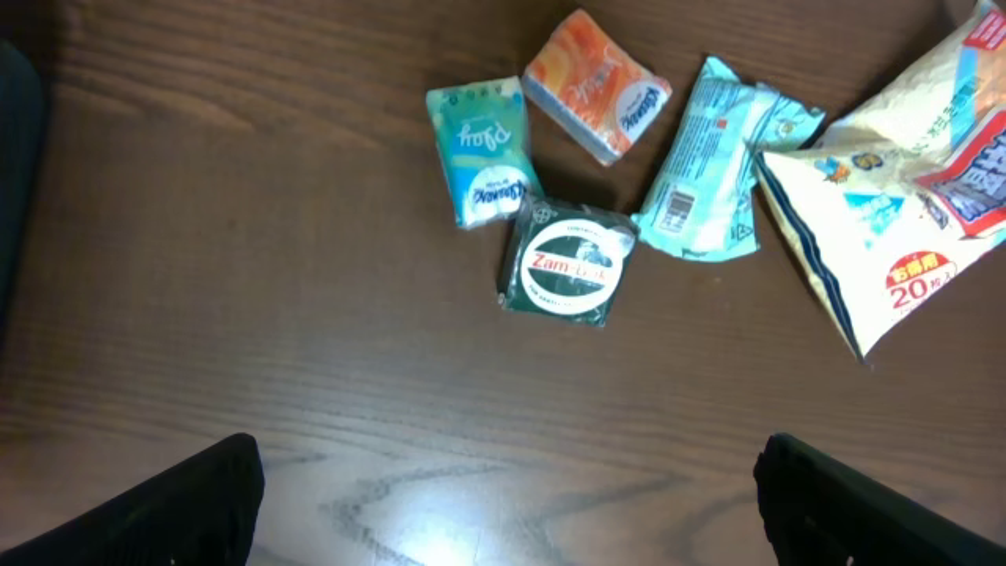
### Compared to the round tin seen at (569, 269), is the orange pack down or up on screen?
up

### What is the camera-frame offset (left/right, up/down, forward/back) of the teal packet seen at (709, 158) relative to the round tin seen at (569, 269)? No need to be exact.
3 inches to the right, 3 inches up and 1 inch forward

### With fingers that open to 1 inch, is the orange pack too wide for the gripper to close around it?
yes

